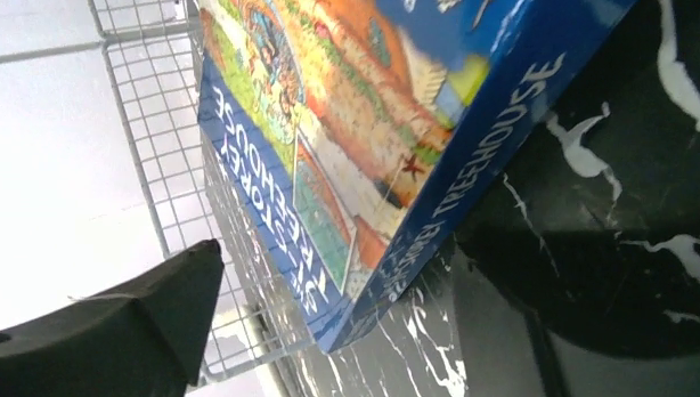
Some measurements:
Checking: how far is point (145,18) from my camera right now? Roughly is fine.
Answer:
Depth: 488 mm.
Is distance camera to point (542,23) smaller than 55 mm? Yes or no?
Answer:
no
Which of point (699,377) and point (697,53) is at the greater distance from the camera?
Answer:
Point (697,53) is further away.
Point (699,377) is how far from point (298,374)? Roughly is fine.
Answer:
They're about 513 mm apart.
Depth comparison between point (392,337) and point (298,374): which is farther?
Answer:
My answer is point (298,374).
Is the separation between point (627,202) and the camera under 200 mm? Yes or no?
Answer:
yes
